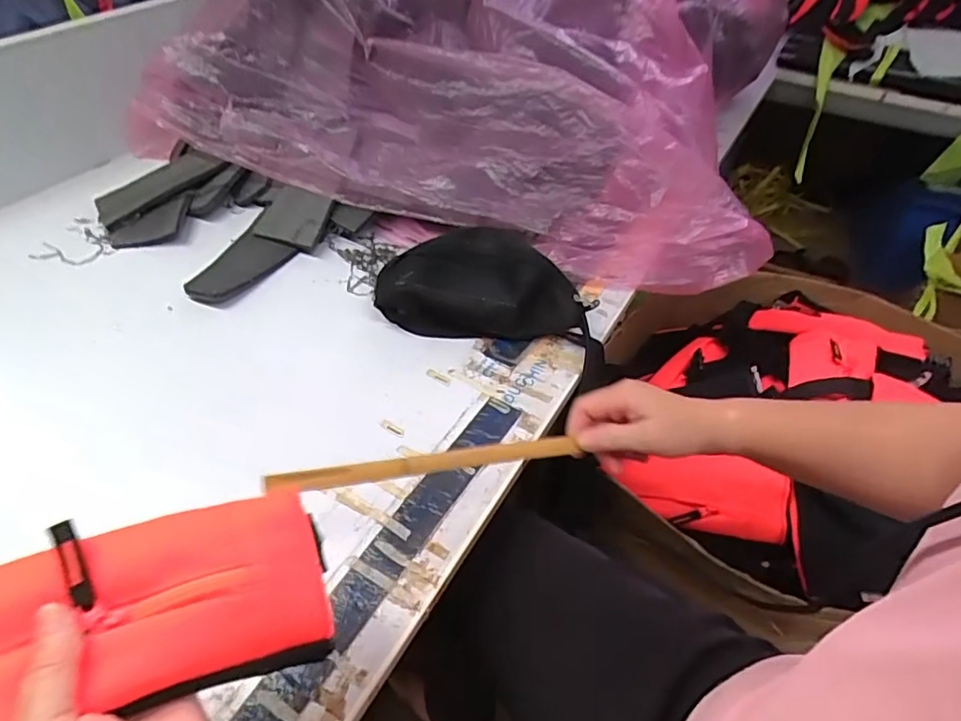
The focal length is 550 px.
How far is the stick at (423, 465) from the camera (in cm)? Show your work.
Edge pixels: (262, 485), (576, 445)
Actual size: about 23.3 cm
Size in pixels = sqrt((576 - 262)^2 + (485 - 445)^2) = 317 px
Distance from the camera = focal length * actual size / size in pixels = 550 * 23.3 / 317 = 40.4 cm
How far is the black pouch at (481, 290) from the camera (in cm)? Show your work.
Edge pixels: (374, 303), (586, 307)
Actual size: about 25.5 cm
Size in pixels = sqrt((586 - 374)^2 + (307 - 303)^2) = 212 px
Distance from the camera = focal length * actual size / size in pixels = 550 * 25.5 / 212 = 66.2 cm
